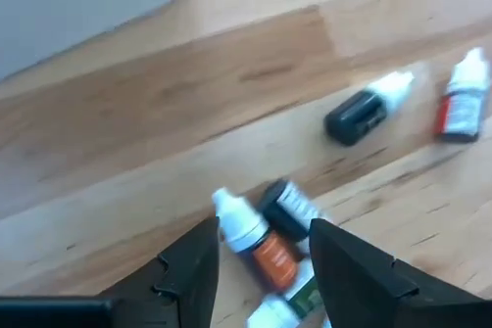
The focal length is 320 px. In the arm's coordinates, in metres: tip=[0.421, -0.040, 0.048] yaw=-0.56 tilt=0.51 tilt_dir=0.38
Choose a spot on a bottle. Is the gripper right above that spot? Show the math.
Bottle: at (353, 118)
Spot straight below the gripper: (246, 227)
Error right in the image ≈ 0.050 m
Error up in the image ≈ 0.049 m
Image right, in the arm's axes = (cos(yaw), sin(yaw)) = (cos(-0.56), sin(-0.56)) = (0.847, -0.531)
Image up, in the arm's axes = (-sin(yaw), cos(yaw)) = (0.531, 0.847)
Move = error right × image right + error up × image up = 0.050 × (0.847, -0.531) + 0.049 × (0.531, 0.847) = (0.068, 0.015) m
Goal = tip + move = (0.421, -0.040) + (0.068, 0.015) = (0.489, -0.025) m
Distance to move = √(0.068² + 0.015²) = 0.070 m
Lined up (within 0.02 m)? 0.070 ≥ 0.02, so no
